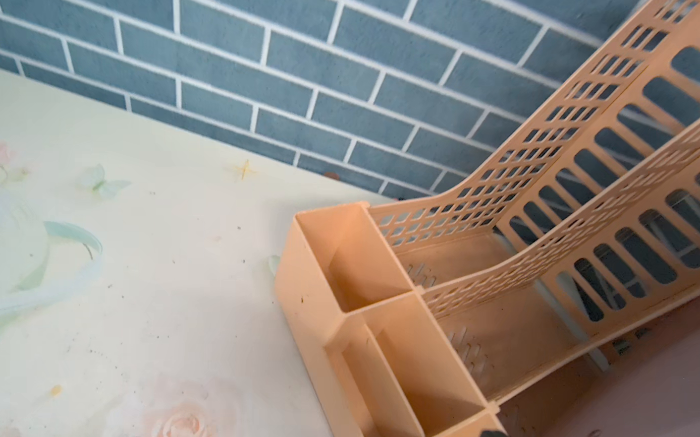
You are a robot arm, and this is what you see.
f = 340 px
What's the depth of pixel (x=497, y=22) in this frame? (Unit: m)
About 0.370 m.

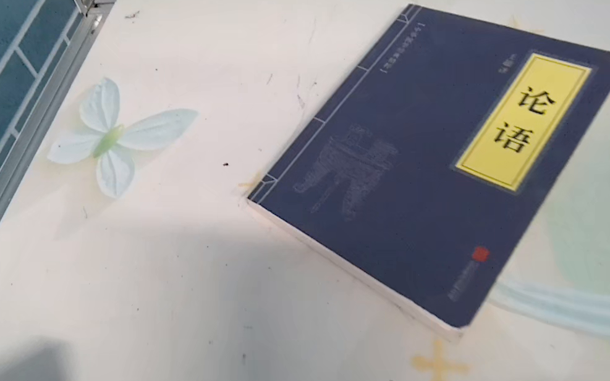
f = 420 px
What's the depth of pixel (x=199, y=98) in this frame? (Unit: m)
About 0.299 m.

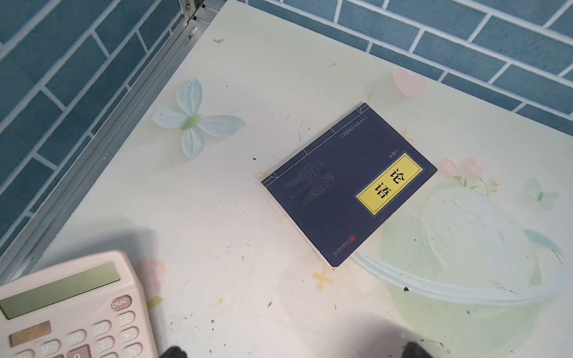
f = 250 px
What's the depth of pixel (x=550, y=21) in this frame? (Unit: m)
About 0.303 m.

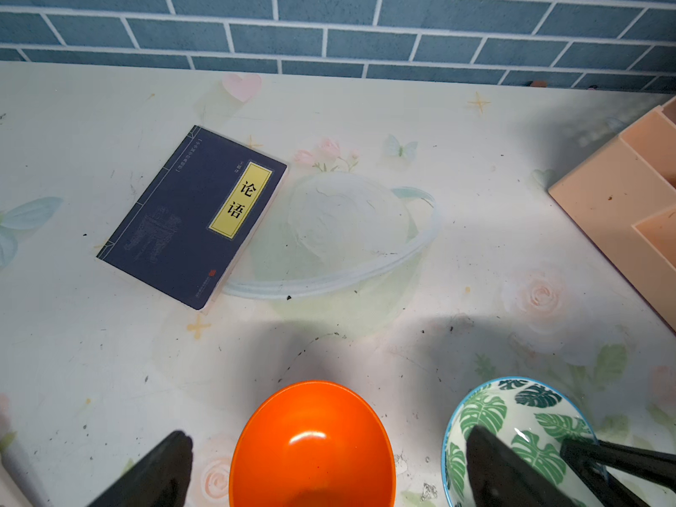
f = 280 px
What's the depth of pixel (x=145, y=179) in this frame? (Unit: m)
About 0.325 m.

